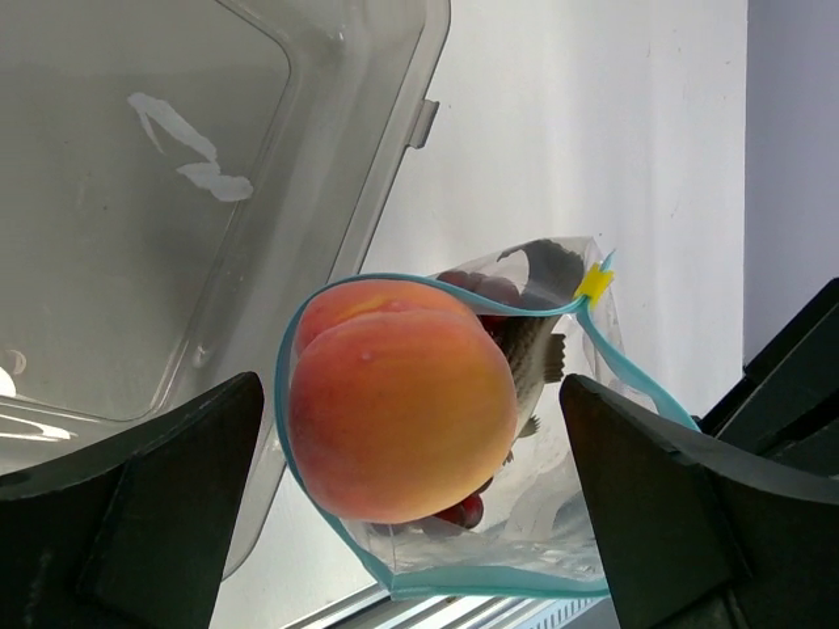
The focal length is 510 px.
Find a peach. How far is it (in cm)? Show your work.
Location: (403, 396)
Edge pixels: (402, 311), (402, 522)
Size in the image = 522 - 311 = 211 px
Physical size ~ 6.3 cm
Distance from the camera = focal length * physical size / size in the image = 510 * 6.3 / 211 = 15.2 cm
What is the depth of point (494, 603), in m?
0.539
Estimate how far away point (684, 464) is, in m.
0.082
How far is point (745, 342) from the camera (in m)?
0.772
